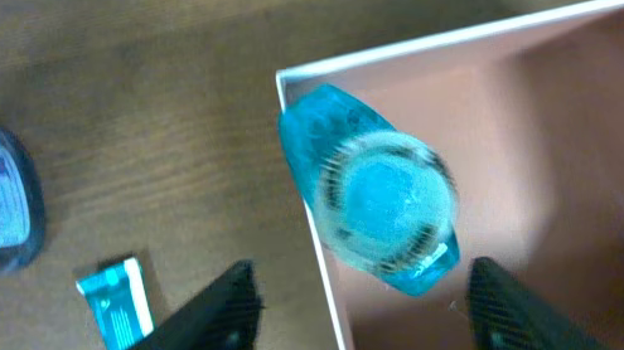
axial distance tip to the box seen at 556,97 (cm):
18.9
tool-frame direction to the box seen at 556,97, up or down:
down
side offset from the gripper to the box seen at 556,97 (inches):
right: 5.0
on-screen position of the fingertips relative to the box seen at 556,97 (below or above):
below
